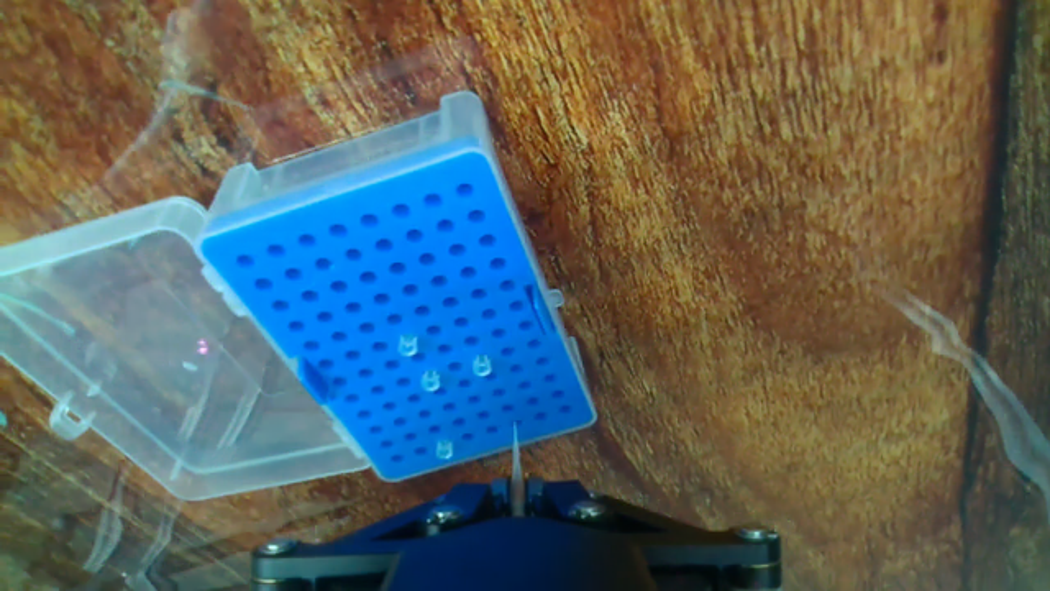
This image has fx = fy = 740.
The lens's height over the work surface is 7.7 inches.
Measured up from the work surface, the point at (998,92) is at 0.0 inches.
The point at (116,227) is 0.6 inches above the work surface.
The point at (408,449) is 1.3 inches above the work surface.
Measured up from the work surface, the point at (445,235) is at 1.3 inches.
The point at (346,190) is 1.3 inches above the work surface.
